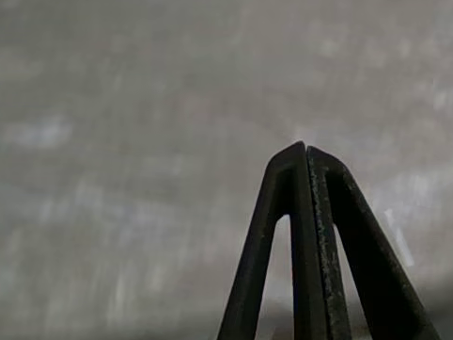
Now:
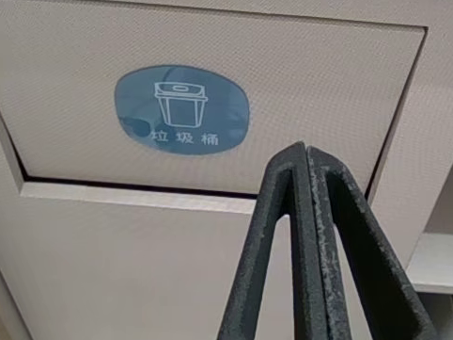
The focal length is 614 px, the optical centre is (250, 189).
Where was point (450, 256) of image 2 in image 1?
out of view
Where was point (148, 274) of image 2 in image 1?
out of view
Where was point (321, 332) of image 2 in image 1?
on the gripper
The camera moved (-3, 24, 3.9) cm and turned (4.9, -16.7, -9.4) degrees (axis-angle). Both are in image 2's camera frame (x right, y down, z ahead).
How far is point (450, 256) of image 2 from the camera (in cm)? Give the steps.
Same point in image 1: out of view, so can't triangulate
Depth: about 63.9 cm
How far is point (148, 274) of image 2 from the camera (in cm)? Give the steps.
Same point in image 1: out of view, so can't triangulate
Depth: about 61.4 cm
